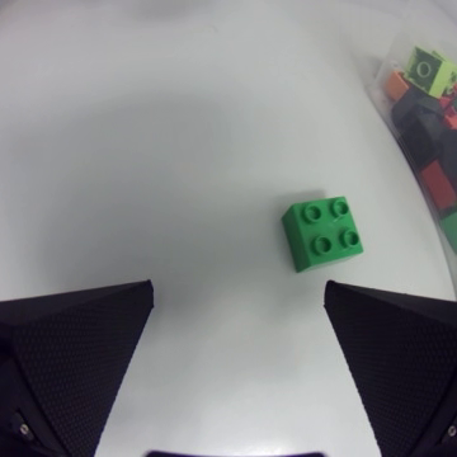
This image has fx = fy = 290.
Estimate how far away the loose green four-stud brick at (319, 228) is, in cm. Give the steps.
True span ≈ 3.1 cm
Endpoints: (311, 200), (330, 262)
Span in the image = sqrt((330 - 311)^2 + (262 - 200)^2) = 65 px
Distance = focal length * true span / span in the image = 290 * 3.1 / 65 = 13.8 cm
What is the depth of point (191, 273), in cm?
13.8
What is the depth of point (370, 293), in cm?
7.5
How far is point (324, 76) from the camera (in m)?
0.210
